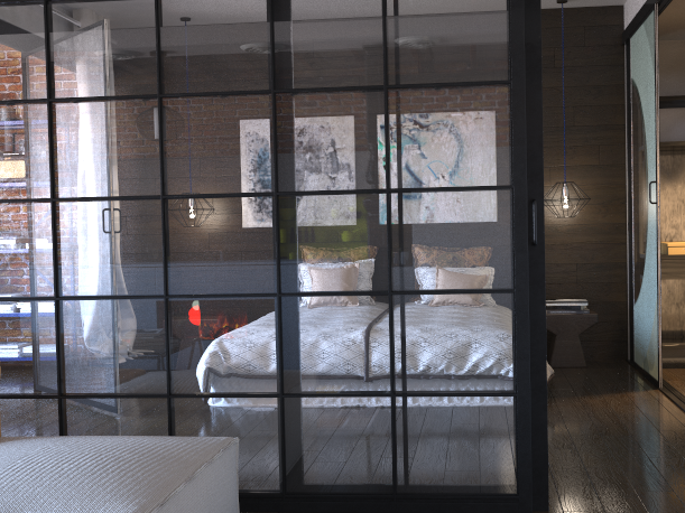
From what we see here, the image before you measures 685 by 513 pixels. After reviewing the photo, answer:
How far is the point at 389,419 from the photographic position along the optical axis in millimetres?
3654

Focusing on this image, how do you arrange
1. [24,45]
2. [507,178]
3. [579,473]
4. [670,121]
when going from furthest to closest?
[670,121], [579,473], [24,45], [507,178]

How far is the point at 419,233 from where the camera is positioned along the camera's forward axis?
3.62 m

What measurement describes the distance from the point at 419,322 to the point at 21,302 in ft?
5.00

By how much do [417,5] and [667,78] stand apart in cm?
455

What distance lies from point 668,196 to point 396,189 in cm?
457

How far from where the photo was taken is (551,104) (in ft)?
25.2

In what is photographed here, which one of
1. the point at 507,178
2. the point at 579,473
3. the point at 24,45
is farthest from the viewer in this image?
the point at 579,473

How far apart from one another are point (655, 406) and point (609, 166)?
251 cm

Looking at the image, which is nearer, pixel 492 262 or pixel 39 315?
pixel 492 262

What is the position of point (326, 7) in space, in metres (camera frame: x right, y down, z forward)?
(-0.06, -0.91, 3.64)

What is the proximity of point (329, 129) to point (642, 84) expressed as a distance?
3762mm

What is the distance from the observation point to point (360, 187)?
364 centimetres

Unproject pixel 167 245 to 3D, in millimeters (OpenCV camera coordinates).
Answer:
(-656, -40, 3748)

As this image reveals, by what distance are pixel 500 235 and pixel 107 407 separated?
5.31 feet

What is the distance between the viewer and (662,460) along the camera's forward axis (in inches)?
171

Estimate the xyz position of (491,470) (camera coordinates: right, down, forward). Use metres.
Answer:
(0.54, 0.78, 3.61)

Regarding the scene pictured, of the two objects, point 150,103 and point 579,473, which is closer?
point 150,103

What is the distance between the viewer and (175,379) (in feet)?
12.3

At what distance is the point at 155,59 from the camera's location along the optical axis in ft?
12.3

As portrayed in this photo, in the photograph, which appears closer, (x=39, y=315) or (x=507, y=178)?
(x=507, y=178)

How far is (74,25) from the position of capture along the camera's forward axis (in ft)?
12.4

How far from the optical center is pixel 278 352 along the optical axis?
3.70 metres
